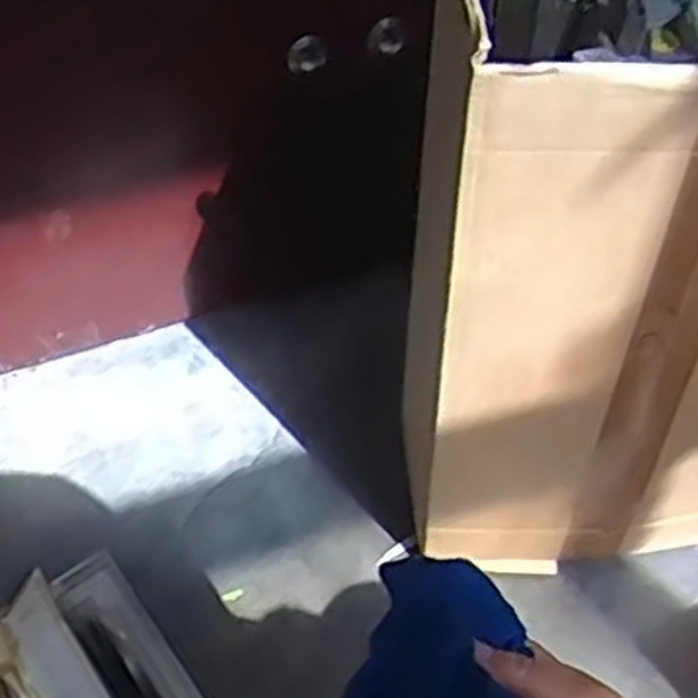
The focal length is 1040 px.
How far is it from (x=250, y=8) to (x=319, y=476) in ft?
1.617

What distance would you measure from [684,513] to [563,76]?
49.3cm

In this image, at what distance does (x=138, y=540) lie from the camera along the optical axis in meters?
1.021

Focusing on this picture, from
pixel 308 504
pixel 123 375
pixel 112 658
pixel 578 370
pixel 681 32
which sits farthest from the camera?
pixel 123 375

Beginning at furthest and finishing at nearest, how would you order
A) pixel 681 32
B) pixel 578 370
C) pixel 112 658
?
pixel 112 658 > pixel 578 370 > pixel 681 32

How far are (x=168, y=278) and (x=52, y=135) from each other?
0.698ft

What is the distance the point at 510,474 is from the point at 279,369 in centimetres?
41.6

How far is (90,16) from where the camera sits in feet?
3.812

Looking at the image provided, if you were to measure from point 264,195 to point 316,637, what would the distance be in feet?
1.675

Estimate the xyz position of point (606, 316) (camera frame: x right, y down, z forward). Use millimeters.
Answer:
(178, -22, 722)

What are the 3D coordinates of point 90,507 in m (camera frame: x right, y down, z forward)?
(-0.261, 0.161, 1.048)

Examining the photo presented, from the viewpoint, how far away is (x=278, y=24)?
1114mm

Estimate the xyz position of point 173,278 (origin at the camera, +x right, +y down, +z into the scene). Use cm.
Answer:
(-20.2, -8.0, 121.4)

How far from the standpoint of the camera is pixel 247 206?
3.971ft

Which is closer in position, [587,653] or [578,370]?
[578,370]

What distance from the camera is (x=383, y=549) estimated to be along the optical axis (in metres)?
1.003

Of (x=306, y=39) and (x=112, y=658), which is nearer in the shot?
(x=112, y=658)

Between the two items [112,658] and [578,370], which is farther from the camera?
[112,658]

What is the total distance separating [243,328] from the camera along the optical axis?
1227 mm

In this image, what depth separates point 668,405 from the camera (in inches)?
32.68

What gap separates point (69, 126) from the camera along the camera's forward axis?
1221mm

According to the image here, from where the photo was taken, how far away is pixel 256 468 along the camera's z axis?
3.555 ft

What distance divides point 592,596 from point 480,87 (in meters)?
0.563
